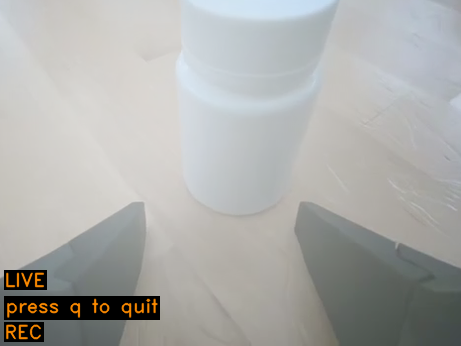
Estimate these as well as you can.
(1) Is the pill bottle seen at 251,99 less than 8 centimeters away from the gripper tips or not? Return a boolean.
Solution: True
